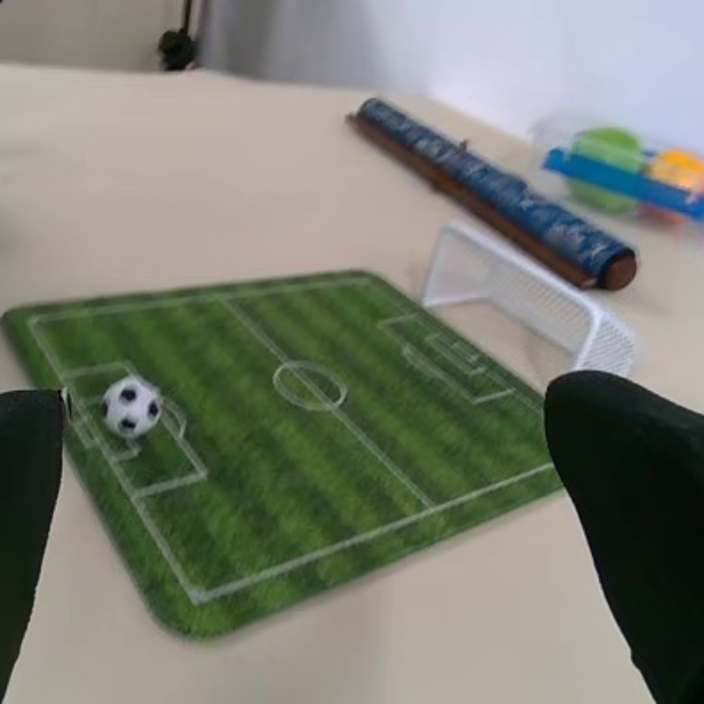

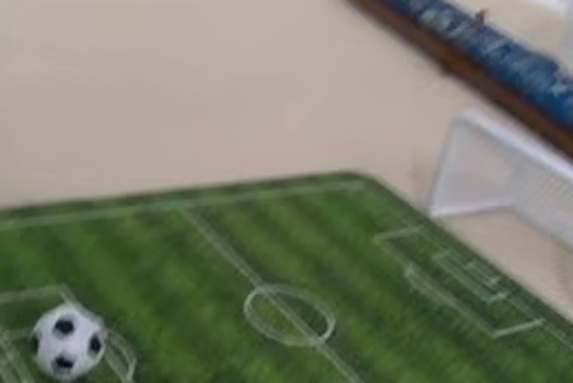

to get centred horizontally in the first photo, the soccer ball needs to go right.
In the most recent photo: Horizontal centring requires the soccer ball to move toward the right.
